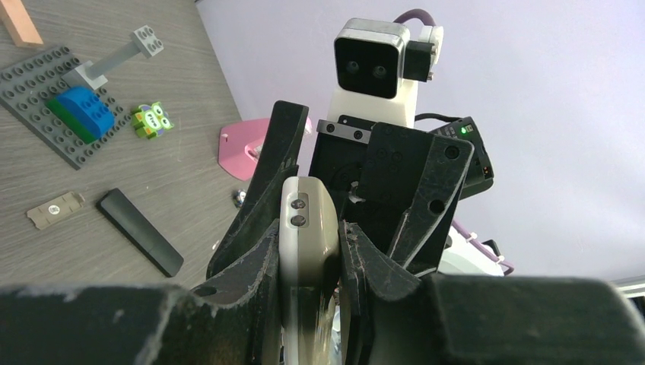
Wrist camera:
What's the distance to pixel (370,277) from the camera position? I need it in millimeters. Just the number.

78

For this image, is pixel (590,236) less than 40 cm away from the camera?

no

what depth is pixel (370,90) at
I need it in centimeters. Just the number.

22

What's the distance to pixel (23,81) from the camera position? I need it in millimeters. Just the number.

382

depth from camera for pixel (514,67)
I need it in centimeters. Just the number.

71

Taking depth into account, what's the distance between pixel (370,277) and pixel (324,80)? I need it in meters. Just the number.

0.79

